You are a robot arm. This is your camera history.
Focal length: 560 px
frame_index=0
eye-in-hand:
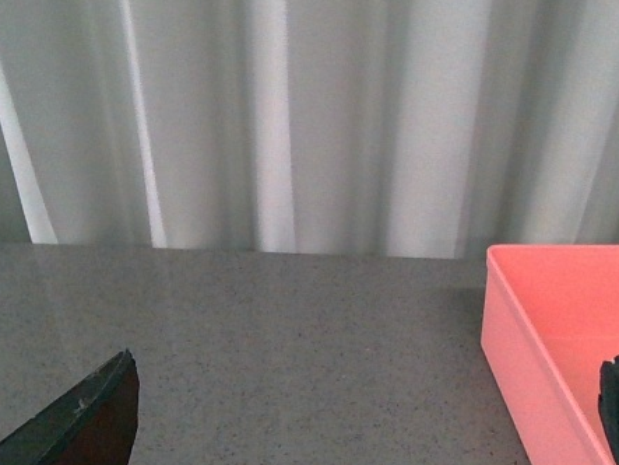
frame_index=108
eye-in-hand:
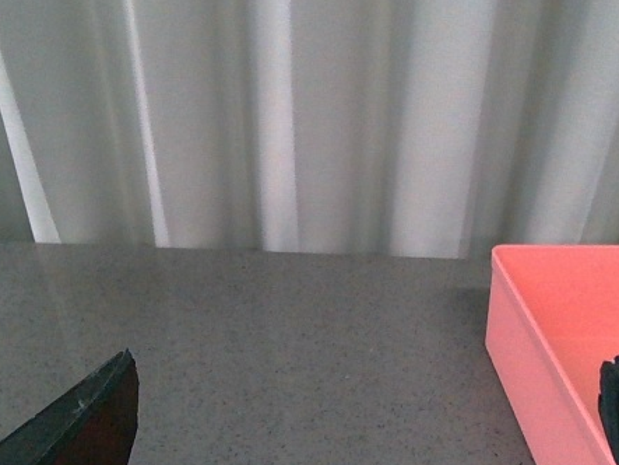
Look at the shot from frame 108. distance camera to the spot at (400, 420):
18.1 inches
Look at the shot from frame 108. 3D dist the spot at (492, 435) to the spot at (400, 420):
2.9 inches
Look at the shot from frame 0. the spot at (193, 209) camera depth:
27.8 inches
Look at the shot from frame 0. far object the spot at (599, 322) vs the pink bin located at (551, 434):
the spot at (599, 322)
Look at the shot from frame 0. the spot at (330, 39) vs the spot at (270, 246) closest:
the spot at (330, 39)
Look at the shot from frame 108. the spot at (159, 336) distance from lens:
22.0 inches
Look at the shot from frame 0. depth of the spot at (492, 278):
19.4 inches
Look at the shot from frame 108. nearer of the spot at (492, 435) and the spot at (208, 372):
the spot at (492, 435)
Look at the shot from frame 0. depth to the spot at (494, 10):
22.1 inches
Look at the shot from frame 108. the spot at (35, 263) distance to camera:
27.0 inches
